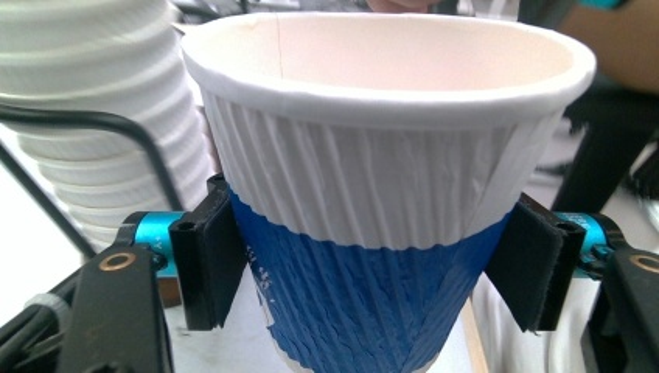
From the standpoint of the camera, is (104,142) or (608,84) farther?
(608,84)

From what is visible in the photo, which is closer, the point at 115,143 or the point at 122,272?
the point at 122,272

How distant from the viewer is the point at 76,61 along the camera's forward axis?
0.365 ft

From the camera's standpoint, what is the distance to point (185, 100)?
0.156m

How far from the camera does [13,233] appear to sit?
0.230m

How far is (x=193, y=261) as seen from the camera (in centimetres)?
7.5

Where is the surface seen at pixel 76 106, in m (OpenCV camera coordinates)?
(-0.090, -0.028, 0.119)

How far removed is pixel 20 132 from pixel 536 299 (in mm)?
178

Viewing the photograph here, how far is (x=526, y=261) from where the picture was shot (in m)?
0.082

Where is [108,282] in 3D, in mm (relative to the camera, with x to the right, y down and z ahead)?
(-40, 17, 60)

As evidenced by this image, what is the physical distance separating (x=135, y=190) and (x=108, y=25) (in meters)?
0.070

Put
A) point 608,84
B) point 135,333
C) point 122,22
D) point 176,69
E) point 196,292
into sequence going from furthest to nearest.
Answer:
point 608,84
point 176,69
point 122,22
point 196,292
point 135,333

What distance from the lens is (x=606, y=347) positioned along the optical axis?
6.6 centimetres

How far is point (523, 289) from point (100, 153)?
0.506 ft

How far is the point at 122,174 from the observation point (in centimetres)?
14.4

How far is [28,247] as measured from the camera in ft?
0.733

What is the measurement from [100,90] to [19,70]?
2.2 cm
